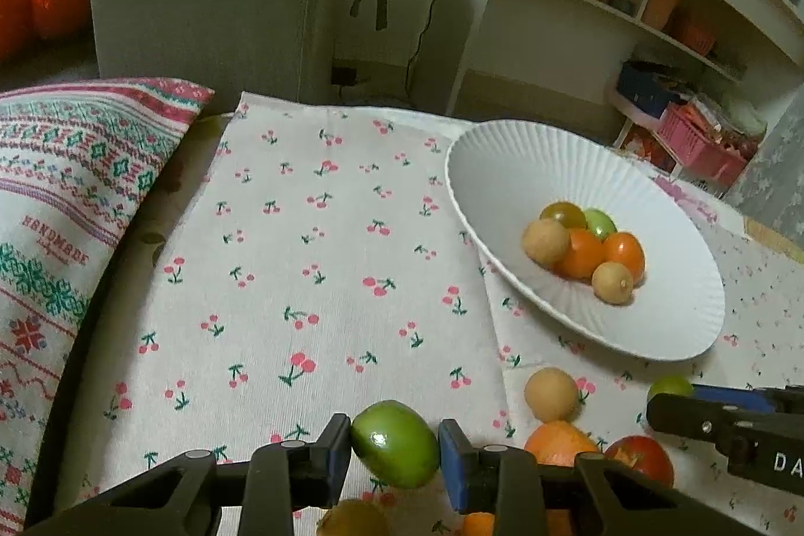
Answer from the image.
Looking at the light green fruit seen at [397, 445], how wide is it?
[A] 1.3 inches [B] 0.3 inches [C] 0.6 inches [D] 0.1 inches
[A]
